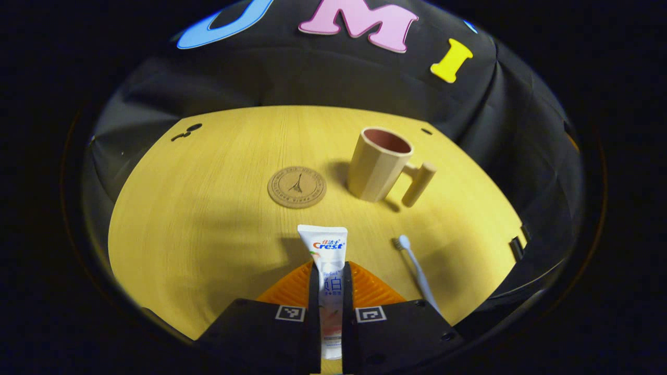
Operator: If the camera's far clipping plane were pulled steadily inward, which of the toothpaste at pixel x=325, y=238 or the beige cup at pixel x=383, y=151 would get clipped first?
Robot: the beige cup
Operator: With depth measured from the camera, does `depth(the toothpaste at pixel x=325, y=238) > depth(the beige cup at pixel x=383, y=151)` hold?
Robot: no
